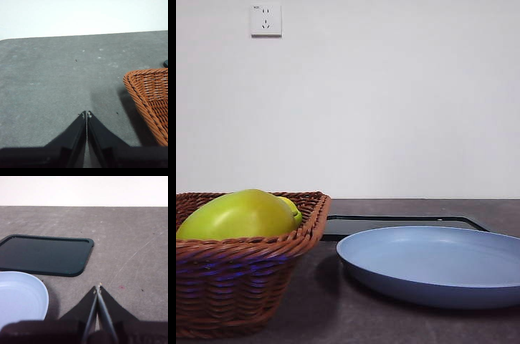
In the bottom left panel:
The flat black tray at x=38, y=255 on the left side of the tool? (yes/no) Yes
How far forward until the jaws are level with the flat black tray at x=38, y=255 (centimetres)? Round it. Roughly 27 centimeters
